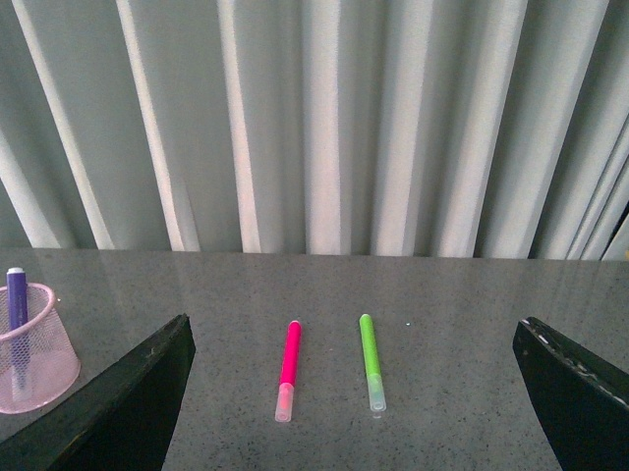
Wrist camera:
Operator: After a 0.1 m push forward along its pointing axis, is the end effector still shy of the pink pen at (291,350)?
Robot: Yes
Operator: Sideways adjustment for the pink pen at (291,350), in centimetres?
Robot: Left 3.6 cm
